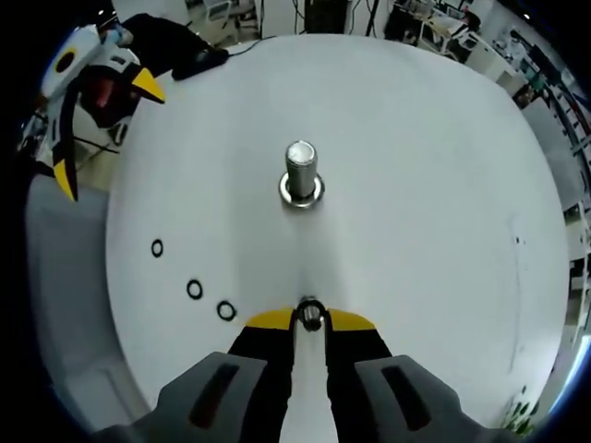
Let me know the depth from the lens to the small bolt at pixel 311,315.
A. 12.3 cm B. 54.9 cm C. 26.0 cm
A. 12.3 cm

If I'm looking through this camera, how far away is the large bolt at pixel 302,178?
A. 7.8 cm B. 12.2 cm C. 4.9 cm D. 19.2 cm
B. 12.2 cm

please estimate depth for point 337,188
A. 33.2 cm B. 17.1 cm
B. 17.1 cm

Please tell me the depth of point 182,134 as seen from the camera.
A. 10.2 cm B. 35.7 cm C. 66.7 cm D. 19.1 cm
D. 19.1 cm

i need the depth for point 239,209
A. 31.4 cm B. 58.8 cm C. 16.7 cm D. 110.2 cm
C. 16.7 cm

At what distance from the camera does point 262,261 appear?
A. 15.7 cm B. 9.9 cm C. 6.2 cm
A. 15.7 cm

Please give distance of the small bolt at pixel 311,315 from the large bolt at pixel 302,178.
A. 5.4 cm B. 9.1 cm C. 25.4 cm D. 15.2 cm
B. 9.1 cm

